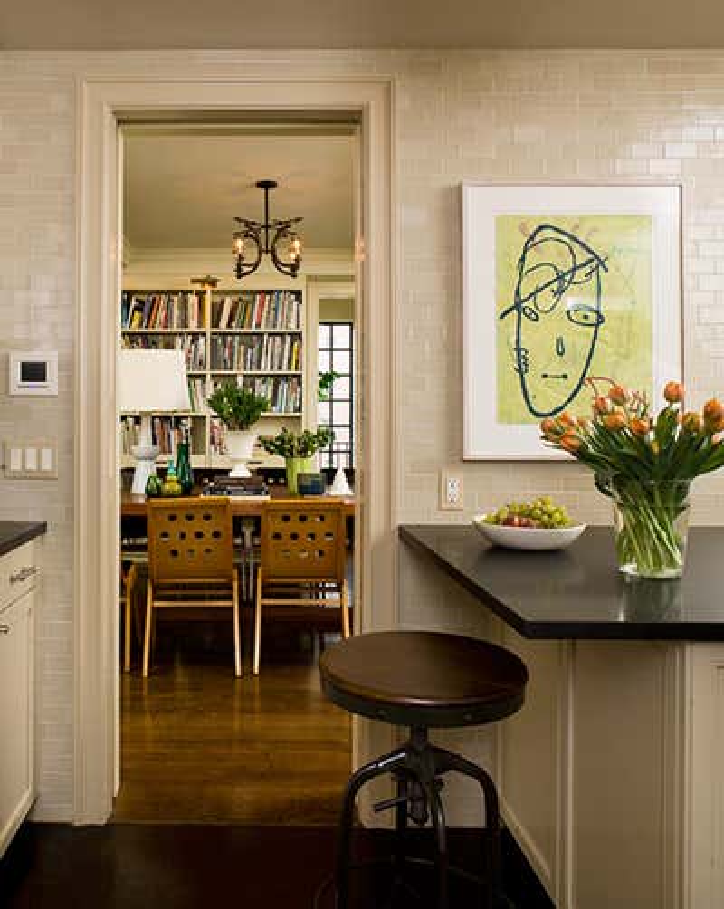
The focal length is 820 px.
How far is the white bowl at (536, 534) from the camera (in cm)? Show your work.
Endpoints: (473, 521), (584, 530)
Actual span ≈ 27.9 cm
Span in the image = √((584 − 473)² + (530 − 521)²) = 111 px
Distance from the camera = focal length × actual span / span in the image = 820 × 27.9 / 111 = 206.1 cm
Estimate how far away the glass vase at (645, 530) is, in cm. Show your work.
Endpoints: (651, 482), (652, 578)
Actual span ≈ 19.5 cm
Span in the image = √((652 − 651)² + (578 − 482)²) = 96 px
Distance from the camera = focal length × actual span / span in the image = 820 × 19.5 / 96 = 166.6 cm
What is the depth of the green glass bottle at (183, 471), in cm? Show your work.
Endpoints: (180, 441), (187, 495)
Actual span ≈ 31.7 cm
Span in the image = √((187 − 180)² + (495 − 441)²) = 54 px
Distance from the camera = focal length × actual span / span in the image = 820 × 31.7 / 54 = 481.4 cm
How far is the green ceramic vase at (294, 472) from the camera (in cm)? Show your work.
Endpoints: (295, 457), (295, 493)
Actual span ≈ 22.0 cm
Span in the image = 493 − 457 = 36 px
Distance from the camera = focal length × actual span / span in the image = 820 × 22.0 / 36 = 501.1 cm
